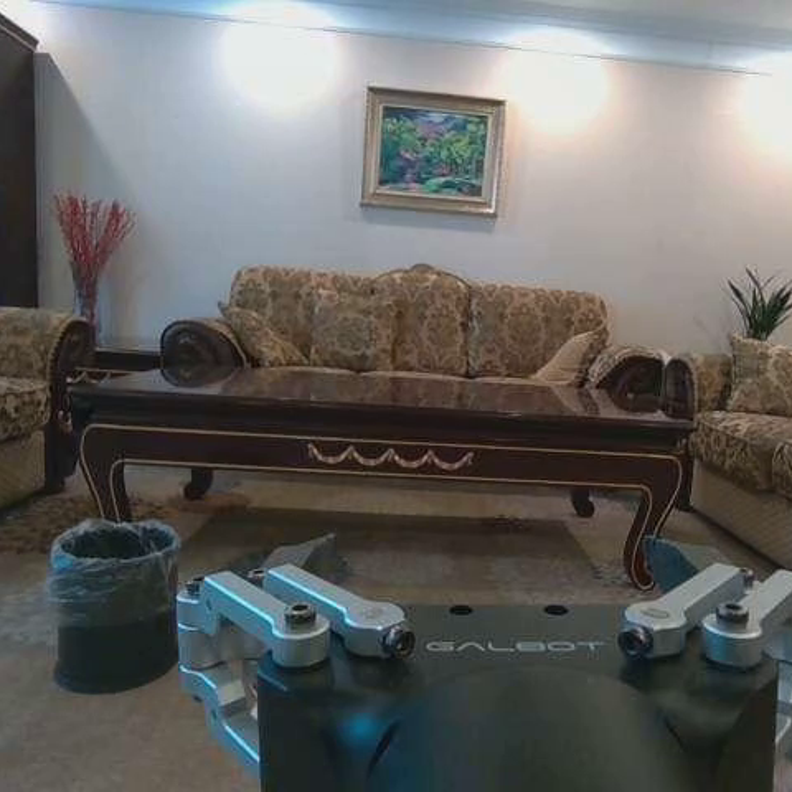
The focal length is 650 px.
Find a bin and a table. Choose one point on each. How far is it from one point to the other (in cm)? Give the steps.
Bin: pixel (113, 599), depth ≈ 121.5 cm
Table: pixel (386, 398), depth ≈ 189.7 cm
Gap in the image plane ≈ 58.6 cm
Depth gap = 189.7 - 121.5 = 68.2 cm
Straight-line distance = √(gap in the image plane² + depth gap²) = √(58.6² + 68.2²) = 89.9 cm
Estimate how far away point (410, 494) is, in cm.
272.5
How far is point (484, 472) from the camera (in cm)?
181.9
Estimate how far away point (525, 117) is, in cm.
370.9
